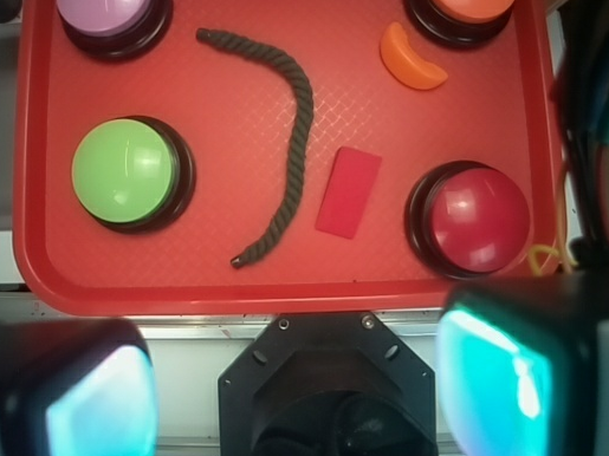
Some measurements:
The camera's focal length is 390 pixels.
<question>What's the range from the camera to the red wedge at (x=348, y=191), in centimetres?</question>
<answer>27.4cm</answer>
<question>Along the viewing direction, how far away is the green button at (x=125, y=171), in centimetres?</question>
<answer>25.0cm</answer>
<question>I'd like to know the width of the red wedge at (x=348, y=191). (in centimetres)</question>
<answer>3.1cm</answer>
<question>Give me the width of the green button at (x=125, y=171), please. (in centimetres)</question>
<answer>6.9cm</answer>
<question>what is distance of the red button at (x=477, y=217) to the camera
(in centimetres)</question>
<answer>25.9cm</answer>
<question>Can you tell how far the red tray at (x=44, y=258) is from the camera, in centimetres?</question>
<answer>27.4cm</answer>
